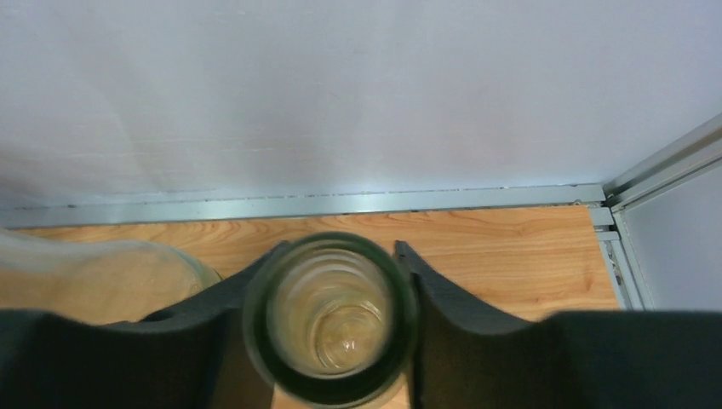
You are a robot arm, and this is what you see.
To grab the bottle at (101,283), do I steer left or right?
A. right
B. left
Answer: B
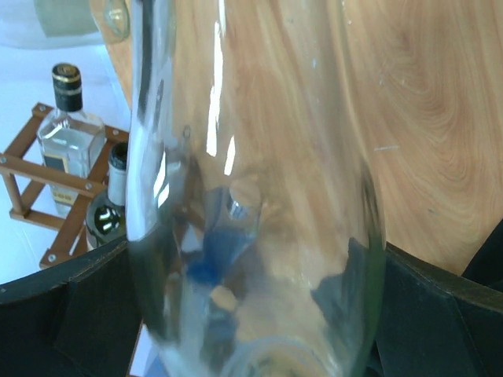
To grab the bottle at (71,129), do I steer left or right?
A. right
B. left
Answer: B
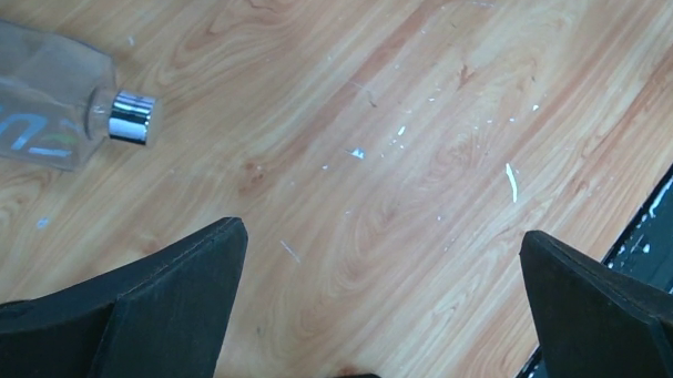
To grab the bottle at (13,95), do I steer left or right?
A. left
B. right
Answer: A
